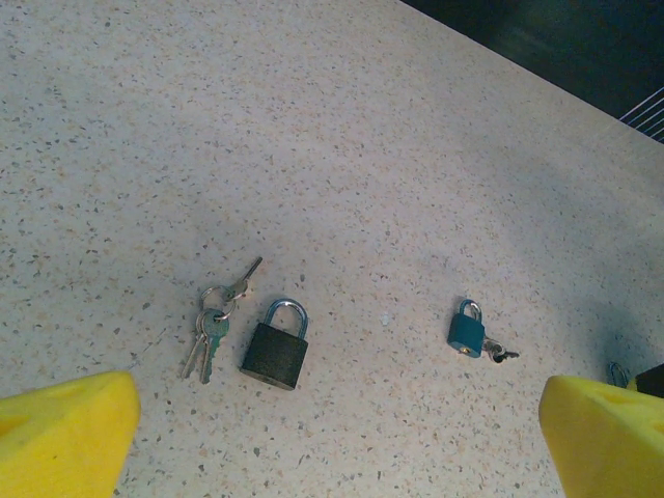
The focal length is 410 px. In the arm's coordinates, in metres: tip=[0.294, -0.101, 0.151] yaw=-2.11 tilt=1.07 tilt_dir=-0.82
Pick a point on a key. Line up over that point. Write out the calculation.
Key: at (215, 331)
Where the gripper would land: (215, 442)
Gap right in the picture ≈ -0.010 m
Gap up in the picture ≈ 0.055 m
Picture right, in the arm's axes = (cos(yaw), sin(yaw)) = (cos(-2.11), sin(-2.11)) = (-0.513, -0.858)
Picture up, in the arm's axes = (-sin(yaw), cos(yaw)) = (0.858, -0.513)
Move = gap right * picture right + gap up * picture up = -0.010 * (-0.513, -0.858) + 0.055 * (0.858, -0.513) = (0.052, -0.020) m
New position = tip + move = (0.294, -0.101) + (0.052, -0.020) = (0.346, -0.121) m
Length of the move = sqrt(0.052^2 + (-0.020)^2) = 0.056 m
Lined up before the move (within 0.02 m)? 0.056 >= 0.02, so no
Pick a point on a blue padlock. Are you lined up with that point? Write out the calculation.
Blue padlock: at (467, 329)
Where the gripper would land: (215, 442)
Gap right in the picture ≈ 0.165 m
Gap up in the picture ≈ 0.080 m
Picture right, in the arm's axes = (cos(yaw), sin(yaw)) = (cos(-2.11), sin(-2.11)) = (-0.513, -0.858)
Picture up, in the arm's axes = (-sin(yaw), cos(yaw)) = (0.858, -0.513)
Move = gap right * picture right + gap up * picture up = 0.165 * (-0.513, -0.858) + 0.080 * (0.858, -0.513) = (-0.016, -0.183) m
New position = tip + move = (0.294, -0.101) + (-0.016, -0.183) = (0.278, -0.284) m
Length of the move = sqrt((-0.016)^2 + (-0.183)^2) = 0.184 m
Lined up (within 0.02 m)? 0.184 >= 0.02, so no
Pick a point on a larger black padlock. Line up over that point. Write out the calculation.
Larger black padlock: at (275, 353)
Where the gripper would land: (215, 442)
Gap right in the picture ≈ 0.023 m
Gap up in the picture ≈ 0.045 m
Picture right, in the arm's axes = (cos(yaw), sin(yaw)) = (cos(-2.11), sin(-2.11)) = (-0.513, -0.858)
Picture up, in the arm's axes = (-sin(yaw), cos(yaw)) = (0.858, -0.513)
Move = gap right * picture right + gap up * picture up = 0.023 * (-0.513, -0.858) + 0.045 * (0.858, -0.513) = (0.027, -0.043) m
New position = tip + move = (0.294, -0.101) + (0.027, -0.043) = (0.321, -0.144) m
Length of the move = sqrt(0.027^2 + (-0.043)^2) = 0.051 m
Lined up before the move (within 0.02 m)? 0.051 >= 0.02, so no
